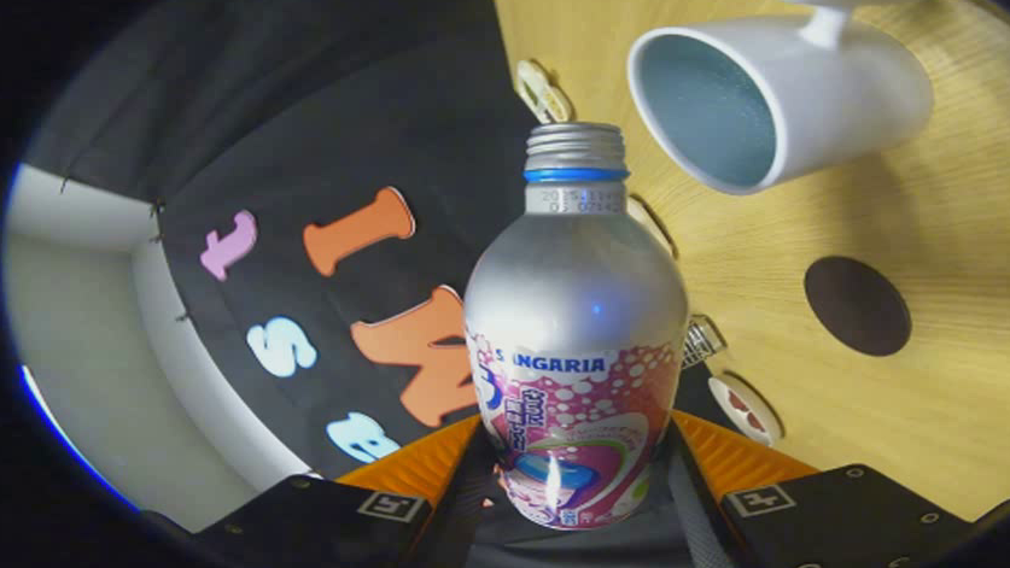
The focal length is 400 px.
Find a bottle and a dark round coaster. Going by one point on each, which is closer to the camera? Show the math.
Bottle: at (576, 335), depth ≈ 9.1 cm
Dark round coaster: at (856, 305), depth ≈ 20.0 cm
Compare the depths: 9.1 < 20.0
Closer: bottle
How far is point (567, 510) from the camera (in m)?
0.114
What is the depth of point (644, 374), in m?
0.099
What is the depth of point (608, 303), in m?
0.091
